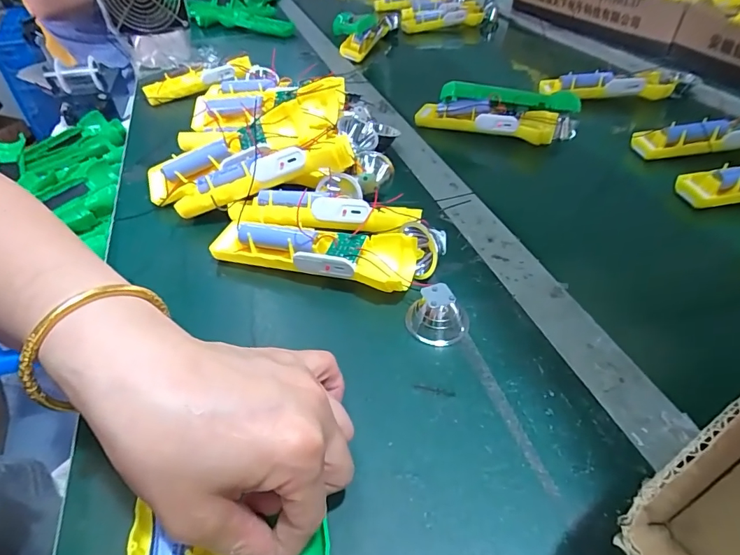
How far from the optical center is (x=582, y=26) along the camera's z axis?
34.02 inches

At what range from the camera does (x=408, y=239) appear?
1.132ft

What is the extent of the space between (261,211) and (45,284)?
197 millimetres

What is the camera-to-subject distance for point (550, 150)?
1.762 ft

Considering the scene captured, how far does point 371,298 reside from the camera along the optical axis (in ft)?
1.095

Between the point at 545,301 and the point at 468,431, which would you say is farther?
the point at 545,301

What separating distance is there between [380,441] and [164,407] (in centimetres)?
13.3

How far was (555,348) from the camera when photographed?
11.60 inches

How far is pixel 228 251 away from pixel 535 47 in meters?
0.858

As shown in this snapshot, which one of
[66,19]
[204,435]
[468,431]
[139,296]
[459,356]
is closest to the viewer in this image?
[204,435]

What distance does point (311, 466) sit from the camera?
0.552ft

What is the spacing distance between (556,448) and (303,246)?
216 mm

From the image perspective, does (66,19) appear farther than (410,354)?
Yes

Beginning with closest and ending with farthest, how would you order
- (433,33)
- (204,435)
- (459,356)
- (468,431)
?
(204,435)
(468,431)
(459,356)
(433,33)

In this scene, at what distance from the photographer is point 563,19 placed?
88.6 centimetres

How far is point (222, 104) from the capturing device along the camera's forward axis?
0.477 metres

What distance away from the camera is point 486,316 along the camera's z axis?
32.1 centimetres

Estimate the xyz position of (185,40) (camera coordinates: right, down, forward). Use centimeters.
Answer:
(-30.5, -39.2, 72.3)

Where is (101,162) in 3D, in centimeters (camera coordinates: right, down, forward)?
(-42.3, -18.1, 68.9)

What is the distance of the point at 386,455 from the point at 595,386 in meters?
0.138

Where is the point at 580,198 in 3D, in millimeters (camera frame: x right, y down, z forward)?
(245, -92, 509)

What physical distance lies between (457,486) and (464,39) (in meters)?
0.936

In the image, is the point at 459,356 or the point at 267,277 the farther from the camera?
the point at 267,277
